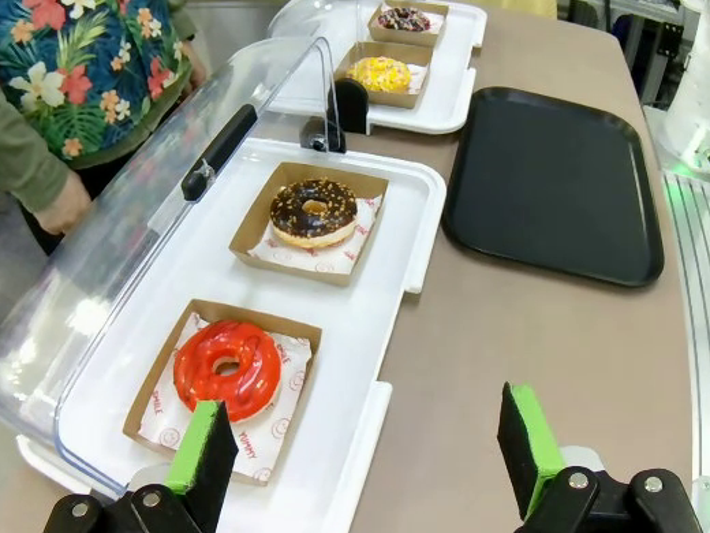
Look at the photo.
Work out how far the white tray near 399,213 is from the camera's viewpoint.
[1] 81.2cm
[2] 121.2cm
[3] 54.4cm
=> [3]
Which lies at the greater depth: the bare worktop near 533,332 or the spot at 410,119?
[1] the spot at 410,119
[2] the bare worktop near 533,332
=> [1]
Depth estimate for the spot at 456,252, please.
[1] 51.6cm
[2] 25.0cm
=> [1]
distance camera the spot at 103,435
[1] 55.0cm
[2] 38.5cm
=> [2]
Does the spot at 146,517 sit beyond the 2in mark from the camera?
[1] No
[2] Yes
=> [2]
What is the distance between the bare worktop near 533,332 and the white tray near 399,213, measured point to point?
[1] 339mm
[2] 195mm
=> [2]
